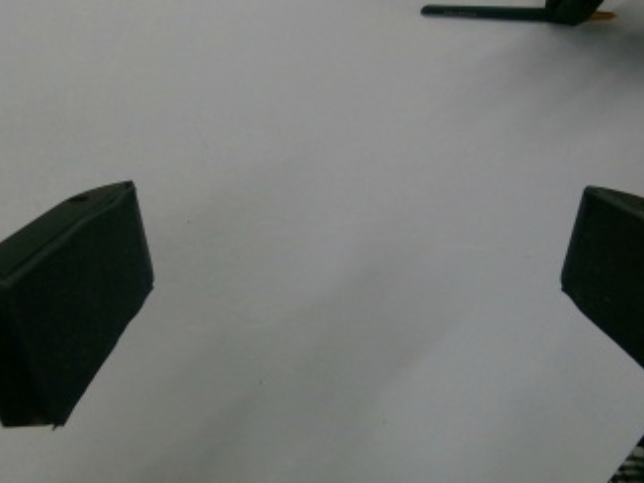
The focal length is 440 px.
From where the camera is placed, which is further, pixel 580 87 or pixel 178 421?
pixel 580 87

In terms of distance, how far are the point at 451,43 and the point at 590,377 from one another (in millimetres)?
213

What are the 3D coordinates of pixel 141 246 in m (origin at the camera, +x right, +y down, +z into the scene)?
(-0.036, 0.001, 0.089)

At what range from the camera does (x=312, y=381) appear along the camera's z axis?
15.7 cm

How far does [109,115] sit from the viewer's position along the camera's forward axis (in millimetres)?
216

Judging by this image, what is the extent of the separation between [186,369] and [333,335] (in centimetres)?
5.5

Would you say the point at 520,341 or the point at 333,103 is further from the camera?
the point at 333,103

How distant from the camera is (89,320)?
0.240 ft

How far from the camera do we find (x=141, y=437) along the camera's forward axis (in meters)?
0.142

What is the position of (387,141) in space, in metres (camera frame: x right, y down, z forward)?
(0.034, -0.052, 0.225)

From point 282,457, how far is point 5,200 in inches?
6.09

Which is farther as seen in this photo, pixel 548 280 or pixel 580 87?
pixel 580 87

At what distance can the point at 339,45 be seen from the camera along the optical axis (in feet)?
0.868

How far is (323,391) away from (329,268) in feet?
0.164

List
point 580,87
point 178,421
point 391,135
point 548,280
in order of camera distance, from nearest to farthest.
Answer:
point 178,421, point 548,280, point 391,135, point 580,87

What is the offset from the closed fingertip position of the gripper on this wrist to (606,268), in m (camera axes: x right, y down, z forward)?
(0.047, 0.010, -0.027)

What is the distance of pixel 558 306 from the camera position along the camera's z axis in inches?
7.23

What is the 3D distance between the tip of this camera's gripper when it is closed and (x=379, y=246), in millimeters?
85

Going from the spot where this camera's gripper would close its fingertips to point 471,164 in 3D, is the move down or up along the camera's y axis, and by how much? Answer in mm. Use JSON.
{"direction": "up", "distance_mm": 35}

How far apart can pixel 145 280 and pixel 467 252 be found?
0.477ft

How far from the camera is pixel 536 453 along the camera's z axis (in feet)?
0.497

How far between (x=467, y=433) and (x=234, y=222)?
0.405ft

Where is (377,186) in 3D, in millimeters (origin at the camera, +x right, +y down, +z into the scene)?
(27, -27, 209)

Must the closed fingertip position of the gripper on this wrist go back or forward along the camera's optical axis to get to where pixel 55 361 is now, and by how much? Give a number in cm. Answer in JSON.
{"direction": "back", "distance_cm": 4.2}

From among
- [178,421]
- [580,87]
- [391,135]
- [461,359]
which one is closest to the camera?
[178,421]

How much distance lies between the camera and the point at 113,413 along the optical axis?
146 mm

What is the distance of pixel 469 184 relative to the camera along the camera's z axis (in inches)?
8.47
